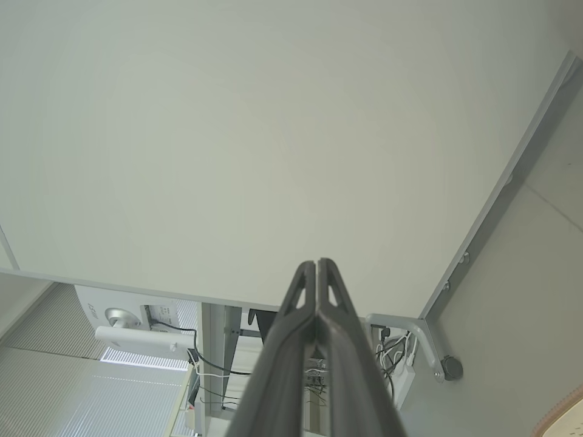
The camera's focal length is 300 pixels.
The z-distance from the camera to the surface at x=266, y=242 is 785 mm.
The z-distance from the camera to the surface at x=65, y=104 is 636 mm.
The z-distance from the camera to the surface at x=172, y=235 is 785 mm.
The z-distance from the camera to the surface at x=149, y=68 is 598 mm.
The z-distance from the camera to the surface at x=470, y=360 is 745 mm.
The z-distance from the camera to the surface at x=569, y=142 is 584 mm.
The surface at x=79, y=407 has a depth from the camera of 2395 mm.
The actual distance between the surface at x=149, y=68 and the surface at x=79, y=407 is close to 2961 mm.
